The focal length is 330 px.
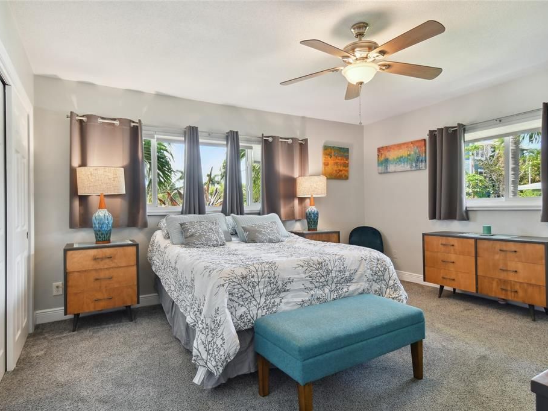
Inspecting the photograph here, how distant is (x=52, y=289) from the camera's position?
3257 millimetres

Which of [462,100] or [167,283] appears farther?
[462,100]

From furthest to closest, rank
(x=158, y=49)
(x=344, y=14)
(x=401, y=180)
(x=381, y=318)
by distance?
(x=401, y=180) → (x=158, y=49) → (x=344, y=14) → (x=381, y=318)

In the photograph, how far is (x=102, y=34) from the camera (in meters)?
2.51

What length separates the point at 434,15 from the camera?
231cm

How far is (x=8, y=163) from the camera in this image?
2.24 m

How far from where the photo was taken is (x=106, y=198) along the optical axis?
346 cm

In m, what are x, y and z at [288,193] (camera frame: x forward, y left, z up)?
(4.59, -0.20, 0.17)

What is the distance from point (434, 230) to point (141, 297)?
3691mm

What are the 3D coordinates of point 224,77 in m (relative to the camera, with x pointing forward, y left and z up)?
(3.34, 0.50, 1.30)

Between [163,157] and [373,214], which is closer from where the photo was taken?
[163,157]

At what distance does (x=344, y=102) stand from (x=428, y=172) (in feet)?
4.71

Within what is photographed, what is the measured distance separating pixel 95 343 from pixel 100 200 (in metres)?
1.34

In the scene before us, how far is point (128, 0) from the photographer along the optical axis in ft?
6.97

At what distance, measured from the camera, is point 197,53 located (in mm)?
2821

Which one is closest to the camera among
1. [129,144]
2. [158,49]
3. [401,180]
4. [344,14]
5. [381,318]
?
[381,318]

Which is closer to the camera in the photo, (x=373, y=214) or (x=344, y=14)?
(x=344, y=14)

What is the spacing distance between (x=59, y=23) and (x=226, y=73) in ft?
4.53

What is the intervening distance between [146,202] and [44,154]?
1.04 meters

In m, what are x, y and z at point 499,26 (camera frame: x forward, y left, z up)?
(2.45, -1.69, 1.34)

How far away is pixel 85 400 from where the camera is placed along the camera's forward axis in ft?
6.12

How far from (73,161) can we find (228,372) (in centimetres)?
262

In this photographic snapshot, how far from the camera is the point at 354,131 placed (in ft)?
17.4
